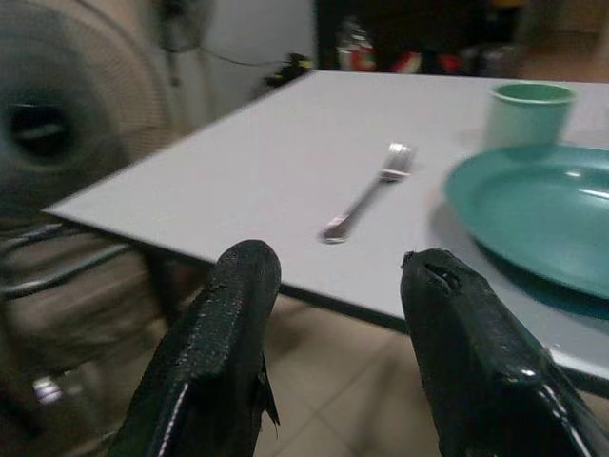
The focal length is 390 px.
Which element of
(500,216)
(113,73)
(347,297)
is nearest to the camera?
(347,297)

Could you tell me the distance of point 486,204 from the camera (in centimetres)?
35.1

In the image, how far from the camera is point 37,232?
0.88 metres

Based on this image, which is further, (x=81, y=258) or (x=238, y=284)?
(x=81, y=258)

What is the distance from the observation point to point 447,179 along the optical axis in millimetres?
357

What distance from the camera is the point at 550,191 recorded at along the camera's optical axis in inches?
14.58

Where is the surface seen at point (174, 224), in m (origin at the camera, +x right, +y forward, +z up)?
(-0.137, 0.395, 0.007)

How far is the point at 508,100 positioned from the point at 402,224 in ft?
0.55

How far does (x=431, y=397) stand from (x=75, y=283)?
871 millimetres

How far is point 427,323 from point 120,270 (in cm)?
83.6

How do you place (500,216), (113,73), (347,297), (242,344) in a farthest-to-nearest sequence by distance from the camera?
(113,73)
(500,216)
(347,297)
(242,344)

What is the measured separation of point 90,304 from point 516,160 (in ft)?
2.53

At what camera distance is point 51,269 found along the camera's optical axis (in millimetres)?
822

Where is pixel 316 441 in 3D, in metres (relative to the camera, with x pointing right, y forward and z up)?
(0.017, 0.854, -0.464)

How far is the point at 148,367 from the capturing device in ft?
0.20

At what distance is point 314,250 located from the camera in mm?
336

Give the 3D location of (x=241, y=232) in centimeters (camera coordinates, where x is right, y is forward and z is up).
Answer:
(-6.4, 37.1, -0.2)

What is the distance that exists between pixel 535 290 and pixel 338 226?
0.17 meters

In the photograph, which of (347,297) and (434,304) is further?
(347,297)

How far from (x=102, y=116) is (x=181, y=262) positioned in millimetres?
595

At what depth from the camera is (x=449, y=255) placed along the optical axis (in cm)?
8.8

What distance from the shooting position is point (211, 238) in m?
0.37
